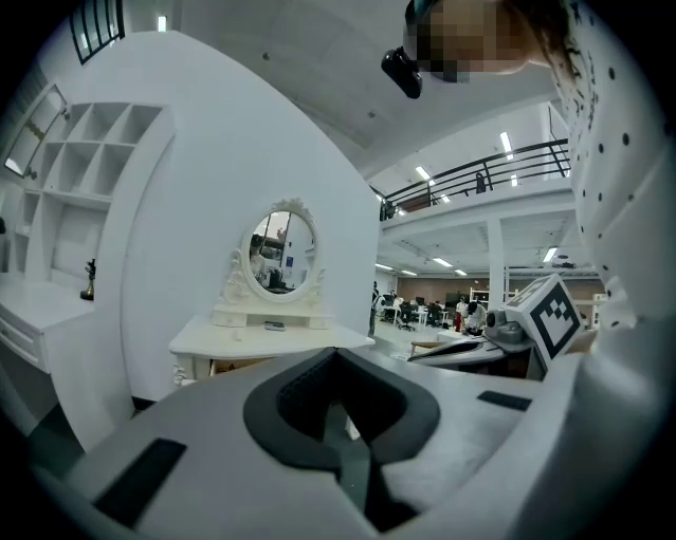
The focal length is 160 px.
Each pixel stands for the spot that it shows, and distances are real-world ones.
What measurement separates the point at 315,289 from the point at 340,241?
0.450 m

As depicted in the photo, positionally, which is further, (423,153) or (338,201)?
(423,153)

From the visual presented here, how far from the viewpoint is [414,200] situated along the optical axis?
3.392 meters

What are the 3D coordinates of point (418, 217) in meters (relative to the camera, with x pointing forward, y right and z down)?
(3.153, 1.729, -1.141)

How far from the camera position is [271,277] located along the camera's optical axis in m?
0.996

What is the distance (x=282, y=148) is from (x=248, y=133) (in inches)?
11.39

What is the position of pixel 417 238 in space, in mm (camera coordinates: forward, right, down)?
(3719, 1974, -793)

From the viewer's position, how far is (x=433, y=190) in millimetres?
3156

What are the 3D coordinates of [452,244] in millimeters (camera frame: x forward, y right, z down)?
(3641, 2971, -665)

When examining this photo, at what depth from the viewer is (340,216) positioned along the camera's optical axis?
1.325 metres

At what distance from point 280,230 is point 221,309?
612 mm

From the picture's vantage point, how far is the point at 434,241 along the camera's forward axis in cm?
371.9

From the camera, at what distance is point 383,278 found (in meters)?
5.912

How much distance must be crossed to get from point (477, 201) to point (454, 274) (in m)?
5.093

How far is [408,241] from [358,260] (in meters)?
3.285

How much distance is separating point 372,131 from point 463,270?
236.17 inches

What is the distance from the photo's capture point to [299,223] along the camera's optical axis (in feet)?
3.658

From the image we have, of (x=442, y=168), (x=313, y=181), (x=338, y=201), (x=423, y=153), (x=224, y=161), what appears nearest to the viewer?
(x=224, y=161)

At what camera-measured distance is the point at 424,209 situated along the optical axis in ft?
9.914

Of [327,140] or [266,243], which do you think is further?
[327,140]

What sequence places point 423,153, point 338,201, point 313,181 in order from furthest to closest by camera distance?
1. point 423,153
2. point 338,201
3. point 313,181

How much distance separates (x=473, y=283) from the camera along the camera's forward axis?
5713mm
